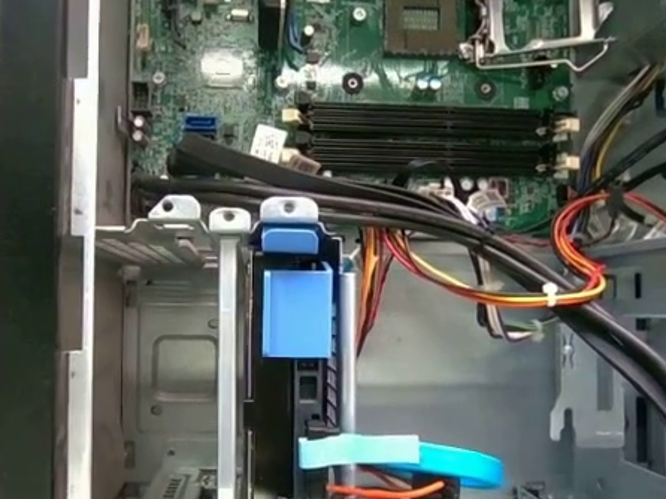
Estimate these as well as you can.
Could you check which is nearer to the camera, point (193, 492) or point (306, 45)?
point (193, 492)
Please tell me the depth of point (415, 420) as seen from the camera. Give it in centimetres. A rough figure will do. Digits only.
34
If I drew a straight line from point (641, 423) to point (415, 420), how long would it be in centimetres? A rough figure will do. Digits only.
13
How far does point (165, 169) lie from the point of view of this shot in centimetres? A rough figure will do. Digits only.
31
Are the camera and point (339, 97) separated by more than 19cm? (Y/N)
Y.
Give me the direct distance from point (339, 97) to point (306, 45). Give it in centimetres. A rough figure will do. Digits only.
3
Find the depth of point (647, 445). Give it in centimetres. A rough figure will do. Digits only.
34
